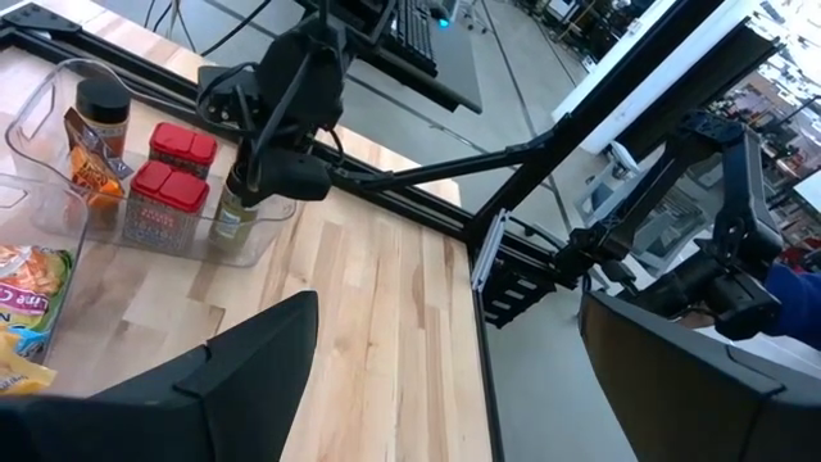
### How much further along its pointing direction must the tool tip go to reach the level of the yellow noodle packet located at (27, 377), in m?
0.119

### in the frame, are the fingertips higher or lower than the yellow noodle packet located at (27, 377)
higher

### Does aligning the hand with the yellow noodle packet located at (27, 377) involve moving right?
no

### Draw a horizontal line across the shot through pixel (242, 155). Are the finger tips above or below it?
below

